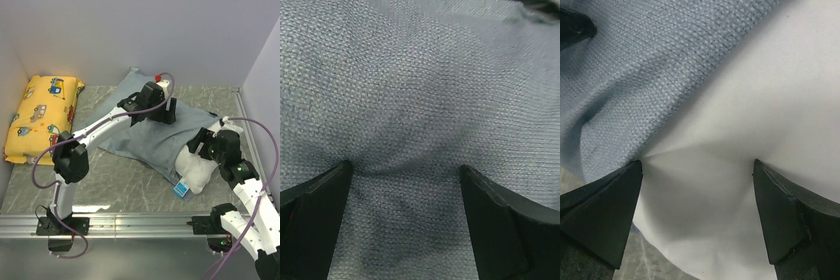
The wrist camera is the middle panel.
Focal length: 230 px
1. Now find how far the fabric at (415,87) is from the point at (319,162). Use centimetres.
Around 7.0 centimetres.
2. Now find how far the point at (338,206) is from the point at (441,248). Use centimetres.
Around 7.6 centimetres.
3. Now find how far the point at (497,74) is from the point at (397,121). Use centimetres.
Around 8.4 centimetres.
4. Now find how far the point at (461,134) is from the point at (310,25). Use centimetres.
Around 10.9 centimetres.
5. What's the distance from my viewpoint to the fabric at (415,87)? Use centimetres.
Roughly 13.8 centimetres.
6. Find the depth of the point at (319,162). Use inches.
Approximately 5.0 inches.
